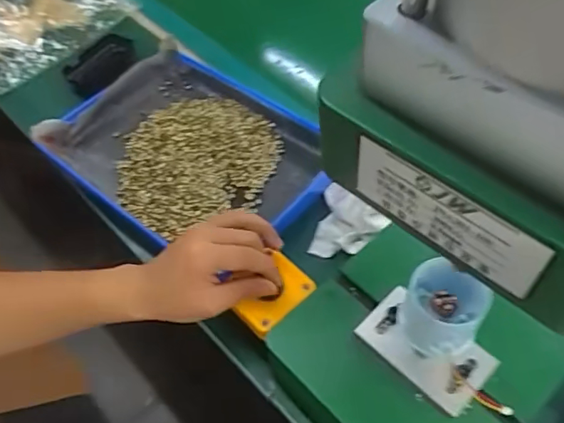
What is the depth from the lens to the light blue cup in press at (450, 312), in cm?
36.2
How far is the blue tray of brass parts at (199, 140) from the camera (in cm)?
63.6
